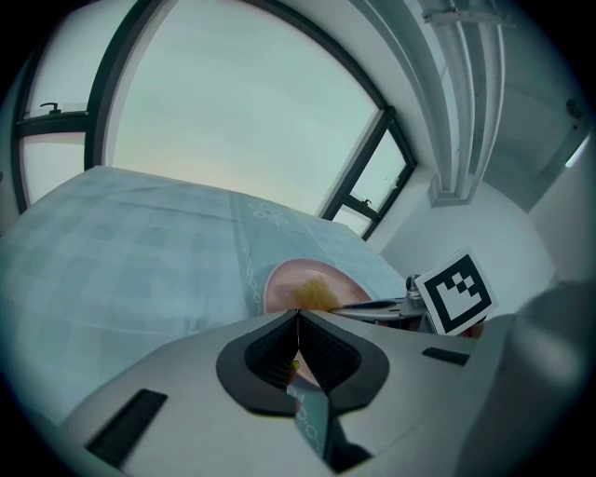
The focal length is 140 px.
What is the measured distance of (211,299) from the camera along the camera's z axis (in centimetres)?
16.8

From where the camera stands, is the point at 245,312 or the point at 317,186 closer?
the point at 245,312

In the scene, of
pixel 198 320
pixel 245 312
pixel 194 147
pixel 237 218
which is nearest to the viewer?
pixel 198 320

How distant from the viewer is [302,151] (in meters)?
0.802

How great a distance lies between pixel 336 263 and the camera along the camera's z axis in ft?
1.388

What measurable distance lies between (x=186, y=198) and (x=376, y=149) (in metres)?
1.325

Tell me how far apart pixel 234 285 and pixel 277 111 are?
869 mm

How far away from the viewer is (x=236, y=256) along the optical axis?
256mm

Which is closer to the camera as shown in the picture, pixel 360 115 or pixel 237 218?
pixel 237 218

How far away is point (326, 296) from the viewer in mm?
199

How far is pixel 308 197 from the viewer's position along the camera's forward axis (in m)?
1.043

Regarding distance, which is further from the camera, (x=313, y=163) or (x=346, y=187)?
(x=346, y=187)

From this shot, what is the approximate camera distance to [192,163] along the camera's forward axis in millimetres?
592

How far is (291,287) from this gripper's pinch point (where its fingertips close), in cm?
14.6

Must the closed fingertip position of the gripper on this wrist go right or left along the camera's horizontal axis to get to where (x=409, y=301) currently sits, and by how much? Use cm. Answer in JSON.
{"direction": "right", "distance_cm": 12.7}

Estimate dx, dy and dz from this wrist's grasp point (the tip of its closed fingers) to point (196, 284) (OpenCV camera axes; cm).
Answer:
(-15.3, 1.0, 6.3)

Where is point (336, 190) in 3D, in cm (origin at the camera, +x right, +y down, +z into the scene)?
(31.0, -39.9, 106.6)

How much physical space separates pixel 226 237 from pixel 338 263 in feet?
1.071

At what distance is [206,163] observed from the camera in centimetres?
62.6

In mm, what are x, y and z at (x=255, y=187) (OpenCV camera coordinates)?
(-265, -332, 835)

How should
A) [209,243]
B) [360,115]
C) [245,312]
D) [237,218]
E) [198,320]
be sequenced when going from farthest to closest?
1. [360,115]
2. [237,218]
3. [209,243]
4. [245,312]
5. [198,320]

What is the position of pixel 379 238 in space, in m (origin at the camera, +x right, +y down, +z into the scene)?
(0.971, -0.029, 1.536)

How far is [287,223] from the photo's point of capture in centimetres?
49.9

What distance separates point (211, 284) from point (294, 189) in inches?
34.82

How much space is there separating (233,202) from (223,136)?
476 mm

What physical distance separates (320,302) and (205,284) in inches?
6.78

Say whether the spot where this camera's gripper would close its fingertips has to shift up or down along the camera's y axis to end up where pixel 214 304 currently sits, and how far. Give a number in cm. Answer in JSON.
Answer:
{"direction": "down", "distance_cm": 3.3}
